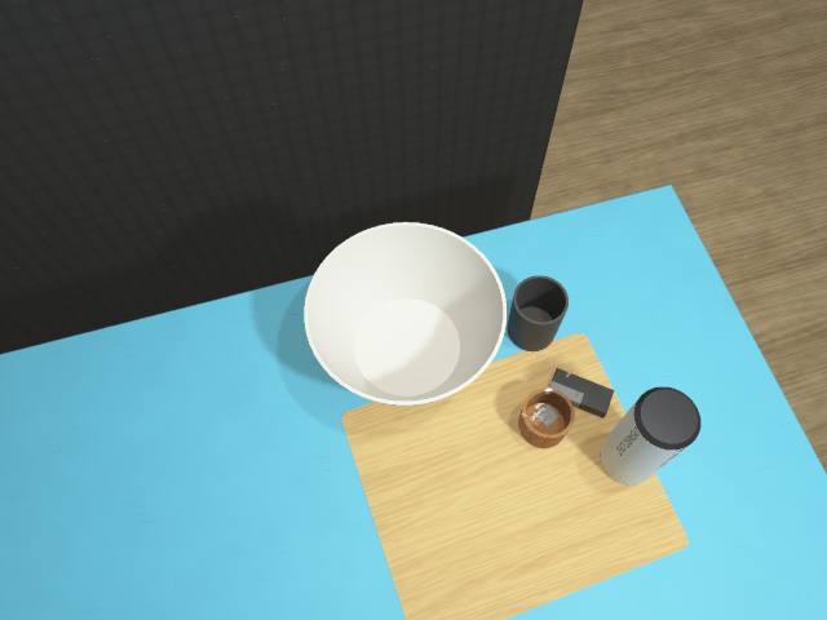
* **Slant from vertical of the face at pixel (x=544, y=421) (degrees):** 90 deg
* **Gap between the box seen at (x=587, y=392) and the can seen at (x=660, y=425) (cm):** 1.7 centimeters
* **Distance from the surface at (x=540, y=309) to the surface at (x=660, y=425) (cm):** 21.7 centimeters
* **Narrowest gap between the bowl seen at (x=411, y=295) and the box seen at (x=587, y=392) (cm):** 8.0 centimeters
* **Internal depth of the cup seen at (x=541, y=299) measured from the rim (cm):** 6.2 centimeters
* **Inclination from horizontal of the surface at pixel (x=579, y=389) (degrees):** 0 deg
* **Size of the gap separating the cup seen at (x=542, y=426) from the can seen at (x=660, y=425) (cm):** 3.4 centimeters
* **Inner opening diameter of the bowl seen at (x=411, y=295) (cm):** 18.0 centimeters
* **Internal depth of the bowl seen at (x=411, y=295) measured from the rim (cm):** 8.9 centimeters
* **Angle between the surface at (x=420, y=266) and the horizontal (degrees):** 67 deg
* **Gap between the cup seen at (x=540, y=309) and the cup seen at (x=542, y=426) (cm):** 5.3 centimeters
